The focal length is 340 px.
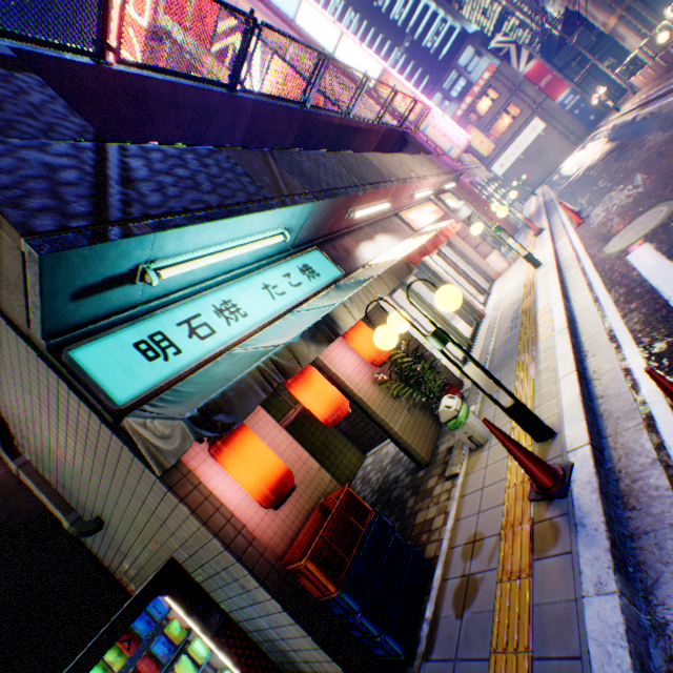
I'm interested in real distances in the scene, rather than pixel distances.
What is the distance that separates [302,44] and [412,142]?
397 inches

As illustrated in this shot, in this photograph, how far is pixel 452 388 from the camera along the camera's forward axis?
252 inches

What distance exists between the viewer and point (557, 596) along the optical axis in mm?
2307

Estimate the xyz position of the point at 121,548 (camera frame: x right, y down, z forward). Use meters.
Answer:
(-2.91, 2.86, 4.55)

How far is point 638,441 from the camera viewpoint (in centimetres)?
297

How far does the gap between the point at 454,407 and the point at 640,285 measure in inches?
130

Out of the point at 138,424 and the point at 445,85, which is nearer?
the point at 138,424

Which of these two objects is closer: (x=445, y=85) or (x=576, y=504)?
(x=576, y=504)

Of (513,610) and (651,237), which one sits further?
(651,237)

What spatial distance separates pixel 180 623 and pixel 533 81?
49.1 m

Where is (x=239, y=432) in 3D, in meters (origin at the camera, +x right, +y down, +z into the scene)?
(-0.98, 0.97, 3.40)

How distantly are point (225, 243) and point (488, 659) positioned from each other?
176 inches

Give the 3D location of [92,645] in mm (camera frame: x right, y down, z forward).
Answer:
(-1937, 2445, 2666)

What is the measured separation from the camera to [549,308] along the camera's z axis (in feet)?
21.2

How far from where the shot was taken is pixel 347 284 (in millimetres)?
5715

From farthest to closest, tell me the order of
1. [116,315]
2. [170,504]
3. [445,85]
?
1. [445,85]
2. [116,315]
3. [170,504]

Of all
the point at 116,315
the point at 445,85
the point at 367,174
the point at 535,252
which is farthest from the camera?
the point at 445,85

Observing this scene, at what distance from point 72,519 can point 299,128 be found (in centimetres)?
946

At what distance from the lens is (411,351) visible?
6.98m

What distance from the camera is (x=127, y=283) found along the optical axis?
3.23 m

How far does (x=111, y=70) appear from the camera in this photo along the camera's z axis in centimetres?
469

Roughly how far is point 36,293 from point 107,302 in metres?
0.62

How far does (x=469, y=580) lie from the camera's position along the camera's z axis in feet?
9.91
